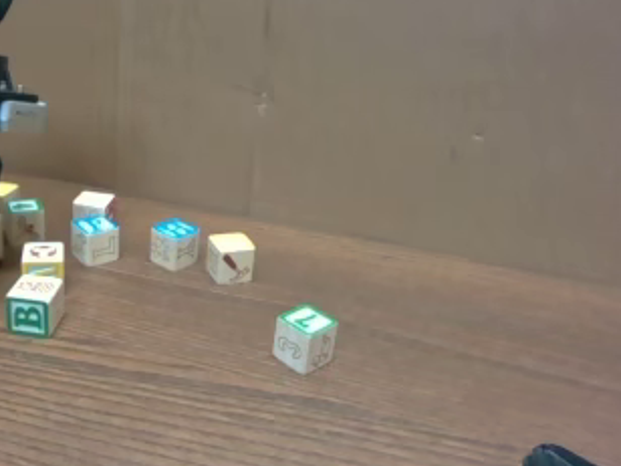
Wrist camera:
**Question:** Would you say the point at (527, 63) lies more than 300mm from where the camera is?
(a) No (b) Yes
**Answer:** b

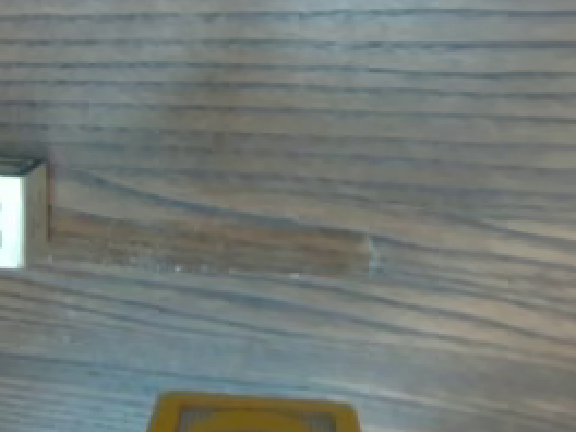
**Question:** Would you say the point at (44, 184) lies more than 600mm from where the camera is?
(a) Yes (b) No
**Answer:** b

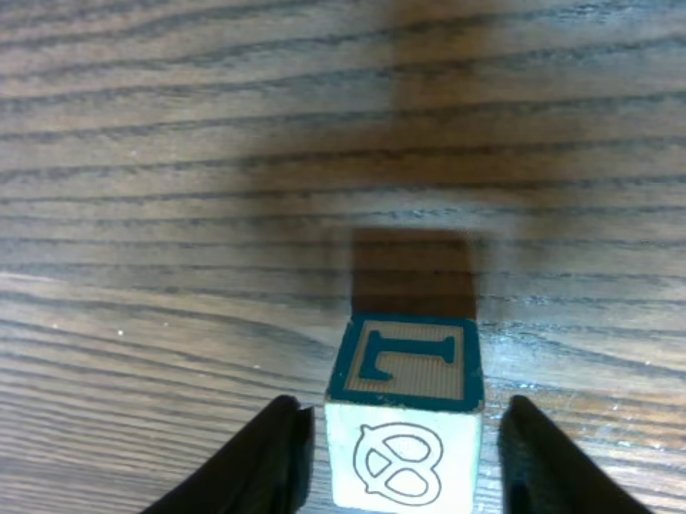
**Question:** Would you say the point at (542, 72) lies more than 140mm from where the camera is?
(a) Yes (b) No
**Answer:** b

